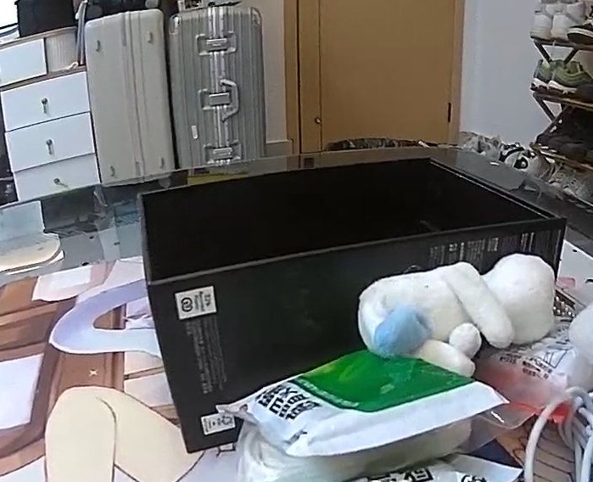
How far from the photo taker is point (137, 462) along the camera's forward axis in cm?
18.3

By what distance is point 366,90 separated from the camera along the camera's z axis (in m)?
2.520

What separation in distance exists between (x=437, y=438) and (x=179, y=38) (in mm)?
1884

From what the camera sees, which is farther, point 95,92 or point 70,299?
point 95,92

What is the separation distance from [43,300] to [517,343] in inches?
11.50

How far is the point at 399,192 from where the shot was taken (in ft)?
0.959

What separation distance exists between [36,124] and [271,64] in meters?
1.099

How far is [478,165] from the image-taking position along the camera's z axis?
61.2 cm

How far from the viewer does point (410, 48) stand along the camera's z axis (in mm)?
2481

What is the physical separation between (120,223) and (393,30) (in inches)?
90.80

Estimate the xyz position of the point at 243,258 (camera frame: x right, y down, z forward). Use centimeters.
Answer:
(-2.9, 0.9, 27.8)

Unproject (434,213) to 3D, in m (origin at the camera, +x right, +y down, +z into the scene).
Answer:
(0.078, -0.017, 0.289)

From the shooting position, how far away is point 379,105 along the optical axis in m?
2.565

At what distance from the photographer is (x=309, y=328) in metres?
0.182

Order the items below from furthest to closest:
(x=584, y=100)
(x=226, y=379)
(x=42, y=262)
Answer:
(x=584, y=100), (x=42, y=262), (x=226, y=379)

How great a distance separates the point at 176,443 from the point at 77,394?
0.218ft

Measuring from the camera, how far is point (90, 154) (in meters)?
1.854

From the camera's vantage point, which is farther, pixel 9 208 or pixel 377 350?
pixel 9 208

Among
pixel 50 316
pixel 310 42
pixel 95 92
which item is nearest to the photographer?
pixel 50 316

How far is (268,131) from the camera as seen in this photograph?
248.7cm

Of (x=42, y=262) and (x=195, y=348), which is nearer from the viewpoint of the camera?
(x=195, y=348)

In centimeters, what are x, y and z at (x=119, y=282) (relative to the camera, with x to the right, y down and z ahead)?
(-12.0, 2.4, 33.7)

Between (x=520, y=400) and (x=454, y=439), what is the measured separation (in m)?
0.029
